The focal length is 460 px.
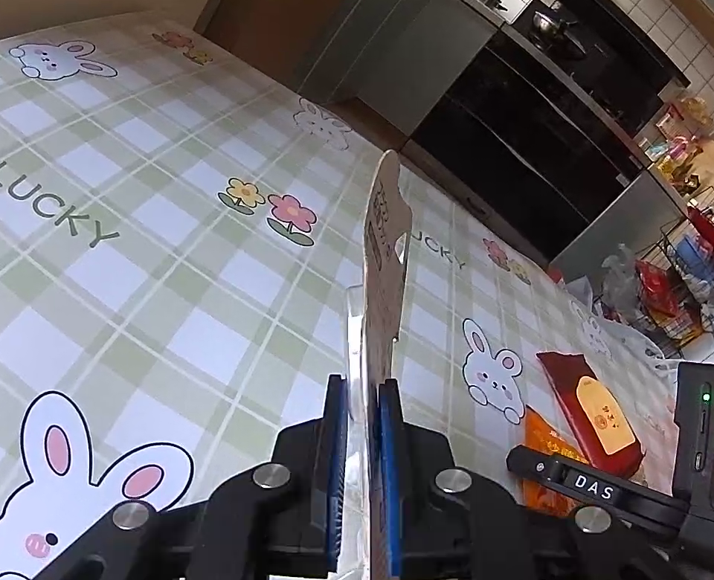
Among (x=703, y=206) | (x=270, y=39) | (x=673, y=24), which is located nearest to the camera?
(x=270, y=39)

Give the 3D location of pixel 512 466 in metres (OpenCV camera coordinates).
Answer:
(0.104, 0.119, 0.278)

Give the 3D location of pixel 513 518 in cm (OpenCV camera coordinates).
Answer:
(2.7, 4.0, 7.0)

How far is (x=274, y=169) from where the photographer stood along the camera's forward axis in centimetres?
37.1

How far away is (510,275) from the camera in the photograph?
530mm

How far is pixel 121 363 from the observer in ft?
0.615

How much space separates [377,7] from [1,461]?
157.8cm

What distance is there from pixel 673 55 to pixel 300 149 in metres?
2.577

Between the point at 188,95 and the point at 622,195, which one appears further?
the point at 622,195

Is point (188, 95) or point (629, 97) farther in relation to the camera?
point (629, 97)

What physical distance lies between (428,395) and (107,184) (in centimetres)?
24.8

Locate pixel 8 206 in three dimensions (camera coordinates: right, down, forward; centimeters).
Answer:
(-18.9, -4.3, 19.2)

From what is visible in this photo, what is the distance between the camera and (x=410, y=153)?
207.6 cm

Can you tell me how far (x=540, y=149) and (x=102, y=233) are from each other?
6.647ft

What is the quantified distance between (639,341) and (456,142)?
3.963 ft

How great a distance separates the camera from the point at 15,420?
0.139m

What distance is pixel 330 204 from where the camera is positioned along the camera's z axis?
0.389 metres

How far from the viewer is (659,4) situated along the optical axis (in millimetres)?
1730

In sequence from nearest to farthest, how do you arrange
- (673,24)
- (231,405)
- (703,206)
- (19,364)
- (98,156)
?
(19,364)
(231,405)
(98,156)
(703,206)
(673,24)

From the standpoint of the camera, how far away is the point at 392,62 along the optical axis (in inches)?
75.07

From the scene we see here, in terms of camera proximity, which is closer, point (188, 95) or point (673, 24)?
point (188, 95)

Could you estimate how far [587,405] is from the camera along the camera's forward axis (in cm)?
38.8

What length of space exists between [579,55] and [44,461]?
2338mm
